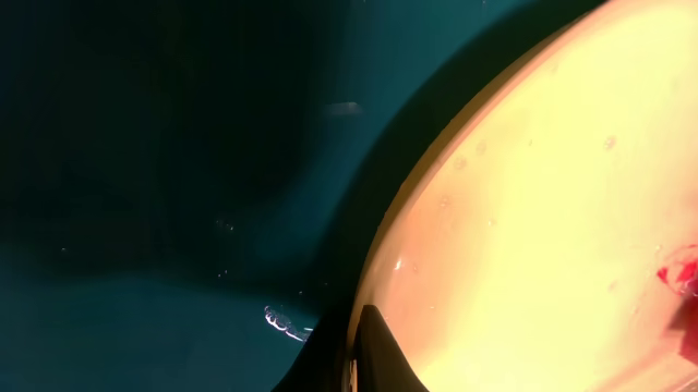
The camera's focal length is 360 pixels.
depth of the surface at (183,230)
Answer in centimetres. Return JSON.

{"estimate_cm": 8}

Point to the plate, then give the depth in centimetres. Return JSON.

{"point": [544, 219], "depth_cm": 10}

